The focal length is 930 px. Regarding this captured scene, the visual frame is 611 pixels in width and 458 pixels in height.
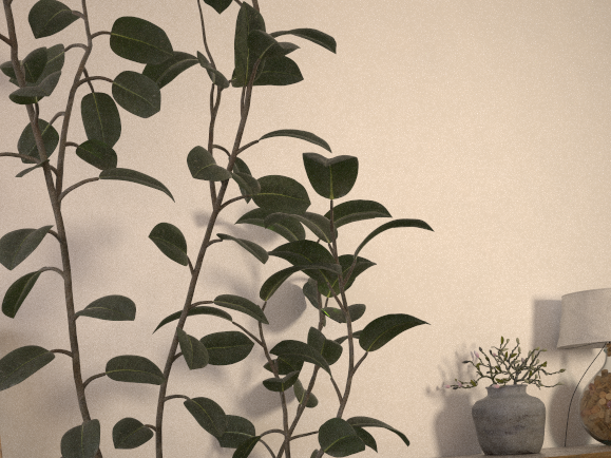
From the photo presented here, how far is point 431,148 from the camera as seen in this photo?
354cm

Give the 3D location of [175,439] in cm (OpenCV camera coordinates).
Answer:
(-37, 60, 259)

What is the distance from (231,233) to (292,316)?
0.33 metres

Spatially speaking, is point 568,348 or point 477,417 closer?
point 477,417

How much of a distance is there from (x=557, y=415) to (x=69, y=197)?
2.18m

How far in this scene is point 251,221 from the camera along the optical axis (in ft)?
9.31

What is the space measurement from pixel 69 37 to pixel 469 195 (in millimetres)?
1675

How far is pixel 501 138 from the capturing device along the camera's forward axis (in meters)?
3.83

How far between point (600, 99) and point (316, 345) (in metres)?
2.29

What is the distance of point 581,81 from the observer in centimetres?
427

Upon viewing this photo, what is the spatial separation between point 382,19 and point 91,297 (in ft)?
5.30

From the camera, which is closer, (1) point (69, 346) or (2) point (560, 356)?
(1) point (69, 346)

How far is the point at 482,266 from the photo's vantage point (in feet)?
11.8

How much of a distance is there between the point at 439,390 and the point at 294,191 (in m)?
1.37

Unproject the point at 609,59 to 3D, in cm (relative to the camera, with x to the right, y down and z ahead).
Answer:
(136, -76, 445)

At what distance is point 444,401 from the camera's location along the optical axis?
333 cm

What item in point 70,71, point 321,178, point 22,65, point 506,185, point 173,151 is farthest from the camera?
point 506,185

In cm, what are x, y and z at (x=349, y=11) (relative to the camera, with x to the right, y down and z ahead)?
(15, -76, 340)

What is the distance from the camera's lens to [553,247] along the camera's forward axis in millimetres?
3912

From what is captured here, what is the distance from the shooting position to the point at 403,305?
329 centimetres

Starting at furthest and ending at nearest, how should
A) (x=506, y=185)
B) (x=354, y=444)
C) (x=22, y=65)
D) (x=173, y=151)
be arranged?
(x=506, y=185) > (x=173, y=151) > (x=354, y=444) > (x=22, y=65)

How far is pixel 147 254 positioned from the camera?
2.65m

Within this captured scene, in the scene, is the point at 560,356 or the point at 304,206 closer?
the point at 304,206
